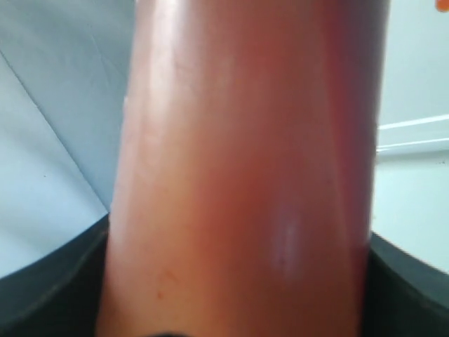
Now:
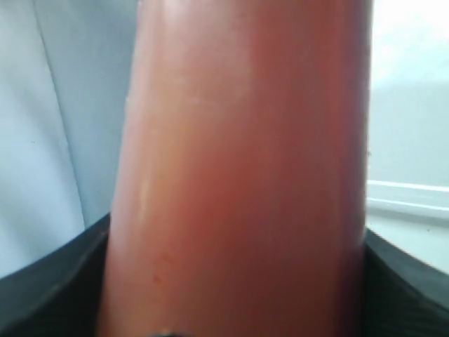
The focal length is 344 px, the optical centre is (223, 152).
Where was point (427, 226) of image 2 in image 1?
[439, 157]
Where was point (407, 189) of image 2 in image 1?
[407, 125]
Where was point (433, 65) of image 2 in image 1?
out of view
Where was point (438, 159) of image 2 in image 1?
[430, 82]
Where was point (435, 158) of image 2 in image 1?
[427, 82]
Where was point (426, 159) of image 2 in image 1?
[418, 86]
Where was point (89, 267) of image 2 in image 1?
on the gripper
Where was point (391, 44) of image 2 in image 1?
out of view
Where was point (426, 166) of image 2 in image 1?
[420, 93]
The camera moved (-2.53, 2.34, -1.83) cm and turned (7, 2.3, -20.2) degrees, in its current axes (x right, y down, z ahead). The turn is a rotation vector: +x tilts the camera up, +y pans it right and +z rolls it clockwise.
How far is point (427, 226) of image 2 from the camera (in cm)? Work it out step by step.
In image 1: (439, 157)
Lens distortion: small
Corrected for the turn = (439, 157) rotated by (-7, -2.3, 20.2) degrees = (403, 270)
Shift in y = 270 - 226 = 44 px
Pixels from centre = 270 - 152 = 118 px
Depth = (focal length * move down - pixels from centre * move ahead) / shift = (344 * 2.34 - 118 * (-1.83)) / 44 = (804.96 - (-215.94)) / 44 = 1020.9 / 44 = 23.2 cm
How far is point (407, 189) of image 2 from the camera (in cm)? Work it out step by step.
In image 1: (407, 125)
Lens distortion: small
Corrected for the turn = (407, 125) rotated by (-7, -2.3, 20.2) degrees = (382, 228)
Shift in y = 228 - 189 = 39 px
Pixels from centre = 228 - 152 = 76 px
Depth = (focal length * move down - pixels from centre * move ahead) / shift = (344 * 2.34 - 76 * (-1.83)) / 39 = (804.96 - (-139.08)) / 39 = 944.04 / 39 = 24.2 cm
